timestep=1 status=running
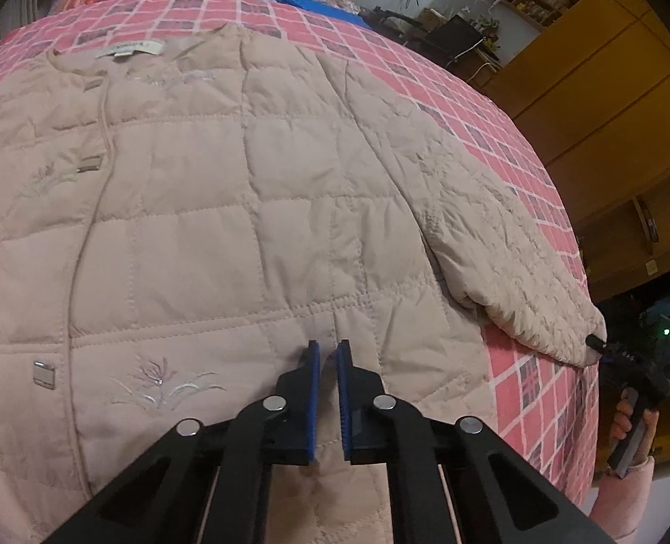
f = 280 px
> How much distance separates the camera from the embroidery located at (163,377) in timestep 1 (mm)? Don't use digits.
ninety-one millimetres
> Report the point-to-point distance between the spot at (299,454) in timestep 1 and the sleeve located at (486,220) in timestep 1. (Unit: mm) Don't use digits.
two hundred twenty-three millimetres
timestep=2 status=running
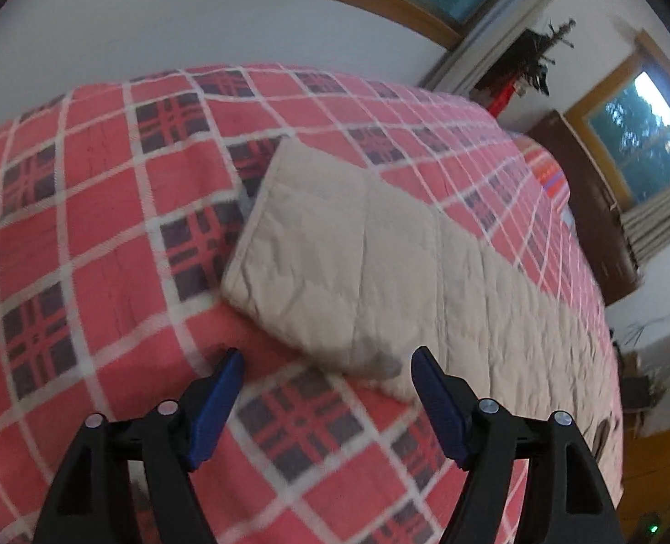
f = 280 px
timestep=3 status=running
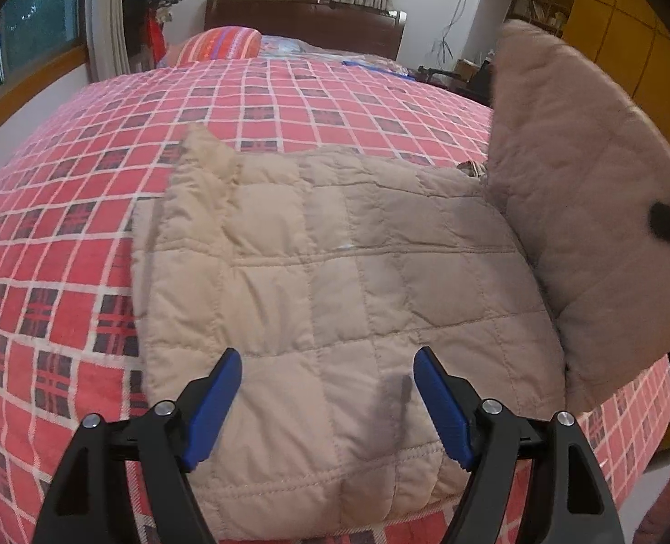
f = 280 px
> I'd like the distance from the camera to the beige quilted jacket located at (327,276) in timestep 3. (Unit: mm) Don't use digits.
one hundred forty-nine millimetres
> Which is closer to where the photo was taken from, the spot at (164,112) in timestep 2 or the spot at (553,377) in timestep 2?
the spot at (164,112) in timestep 2
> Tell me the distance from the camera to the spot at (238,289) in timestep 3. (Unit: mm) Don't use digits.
one hundred thirty-six millimetres
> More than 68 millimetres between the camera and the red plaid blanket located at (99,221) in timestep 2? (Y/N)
Y
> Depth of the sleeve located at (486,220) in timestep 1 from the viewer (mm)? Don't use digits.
two hundred eleven millimetres
